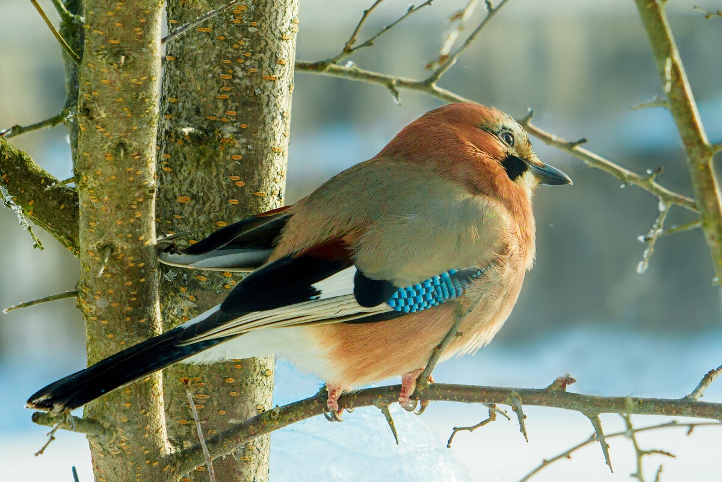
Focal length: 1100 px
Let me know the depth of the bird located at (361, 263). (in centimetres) 57.8 centimetres.
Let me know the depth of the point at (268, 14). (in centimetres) 59.9 centimetres.
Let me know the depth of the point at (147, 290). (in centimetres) 53.9 centimetres.
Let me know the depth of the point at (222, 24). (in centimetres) 59.4 centimetres.
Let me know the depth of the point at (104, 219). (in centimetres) 51.7 centimetres.
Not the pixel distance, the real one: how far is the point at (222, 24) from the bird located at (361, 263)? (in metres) 0.149 metres.
